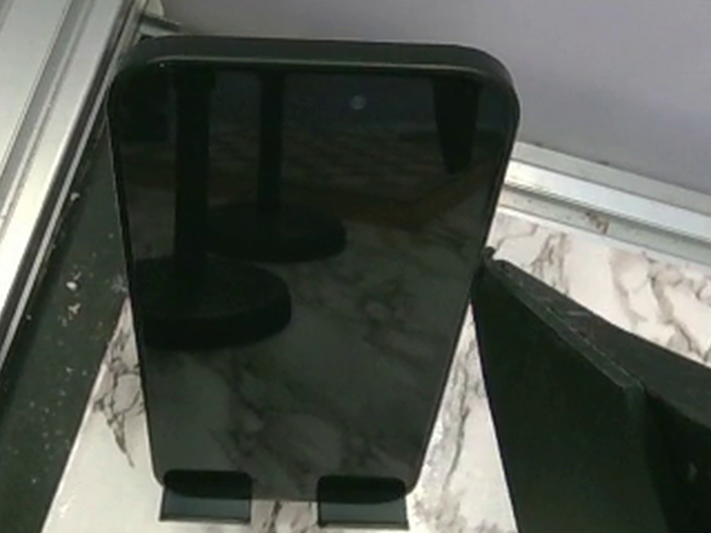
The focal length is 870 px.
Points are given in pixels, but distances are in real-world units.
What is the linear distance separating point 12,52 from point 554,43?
19.0 centimetres

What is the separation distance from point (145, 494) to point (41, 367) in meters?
0.06

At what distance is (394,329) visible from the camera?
192 mm

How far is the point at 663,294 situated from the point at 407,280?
16.1 cm

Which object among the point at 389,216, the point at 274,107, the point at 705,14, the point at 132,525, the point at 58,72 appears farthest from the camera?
the point at 58,72

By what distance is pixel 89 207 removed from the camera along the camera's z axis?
1.006 ft

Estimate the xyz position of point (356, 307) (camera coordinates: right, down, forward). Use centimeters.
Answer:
(0.0, 0.8, 18.6)

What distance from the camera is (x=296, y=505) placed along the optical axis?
0.930ft

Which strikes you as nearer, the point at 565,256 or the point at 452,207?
the point at 452,207

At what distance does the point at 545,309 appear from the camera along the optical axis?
0.400 feet

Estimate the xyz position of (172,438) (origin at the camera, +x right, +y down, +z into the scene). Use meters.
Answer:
(-0.047, 0.044, 0.225)

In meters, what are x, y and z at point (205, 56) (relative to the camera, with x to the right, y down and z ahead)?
(-0.024, -0.034, 0.136)

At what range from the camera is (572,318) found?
120 millimetres

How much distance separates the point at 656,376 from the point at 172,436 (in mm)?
152

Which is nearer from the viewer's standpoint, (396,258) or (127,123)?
(127,123)

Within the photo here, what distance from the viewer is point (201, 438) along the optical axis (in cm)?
22.5

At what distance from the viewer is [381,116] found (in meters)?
0.15

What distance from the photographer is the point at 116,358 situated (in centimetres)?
28.6

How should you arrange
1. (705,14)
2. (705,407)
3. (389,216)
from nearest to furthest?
(705,407) → (389,216) → (705,14)

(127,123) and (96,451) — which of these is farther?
(96,451)

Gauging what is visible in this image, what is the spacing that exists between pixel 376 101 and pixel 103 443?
0.18m

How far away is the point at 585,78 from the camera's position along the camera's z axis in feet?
0.96

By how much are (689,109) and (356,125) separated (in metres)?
0.18
